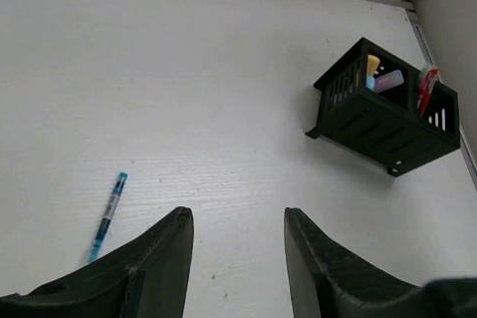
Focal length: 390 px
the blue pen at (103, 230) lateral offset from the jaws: 16 centimetres left
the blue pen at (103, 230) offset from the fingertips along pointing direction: 14 centimetres
